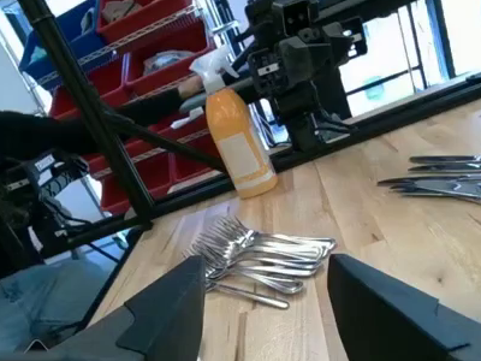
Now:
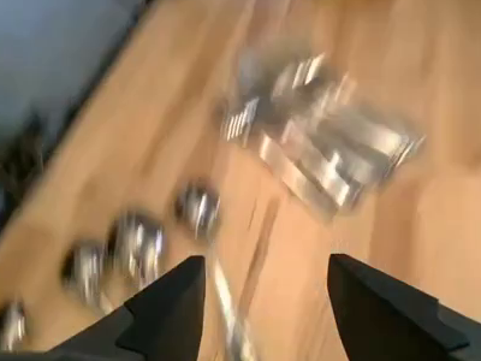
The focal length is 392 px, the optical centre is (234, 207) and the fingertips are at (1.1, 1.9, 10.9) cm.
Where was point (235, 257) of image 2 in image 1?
out of view
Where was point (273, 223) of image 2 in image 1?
[245, 329]
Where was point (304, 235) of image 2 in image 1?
[270, 324]
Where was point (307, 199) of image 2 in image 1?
[267, 299]
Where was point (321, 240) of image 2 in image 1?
[284, 323]
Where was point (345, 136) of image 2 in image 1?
[282, 253]
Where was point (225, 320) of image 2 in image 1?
out of view
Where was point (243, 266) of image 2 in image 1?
out of view
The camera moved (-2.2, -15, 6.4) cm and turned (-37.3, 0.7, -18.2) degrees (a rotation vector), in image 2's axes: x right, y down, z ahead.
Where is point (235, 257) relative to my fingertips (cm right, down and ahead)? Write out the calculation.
In image 1: out of view, so can't triangulate
Depth by eye ≈ 30.2 cm
Right of the camera = (x − centre x) × depth / focal length = (235 − 234) × 30.2 / 392 = 0.1 cm
Down from the camera = (y − centre y) × depth / focal length = (257 − 207) × 30.2 / 392 = 3.9 cm
From the fingertips = (right, down, depth) − fingertips = (0.1, 3.9, 30.2) − (1.1, 1.9, 10.9) = (-1.0, 2.0, 19.3) cm
Between the fingers? no
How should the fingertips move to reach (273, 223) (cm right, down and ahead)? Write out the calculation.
In image 1: (245, 329)
Lens distortion: small
With the camera's turn undone = (245, 329) rotated by (37.3, -0.7, 18.2) degrees = (243, 65)
Shift in y = 65 − 223 = -158 px
Pixels from centre = 65 − 207 = -142 px
Depth = (focal length × move down − pixels from centre × move ahead) / shift = (392 × (-15) − (-142) × 6.4) / (-158) = (-5880 − (-908.8)) / (-158) = -4971.2 / (-158) = 31.5 cm
Right of the camera = (x − centre x) × depth / focal length = (273 − 234) × 31.5 / 392 = 3.1 cm
Down from the camera = (y − centre y) × depth / focal length = (223 − 207) × 31.5 / 392 = 1.3 cm
From the fingertips = (right, down, depth) − fingertips = (3.1, 1.3, 31.5) − (1.1, 1.9, 10.9) = (2.0, -0.6, 20.6) cm
Between the fingers? no
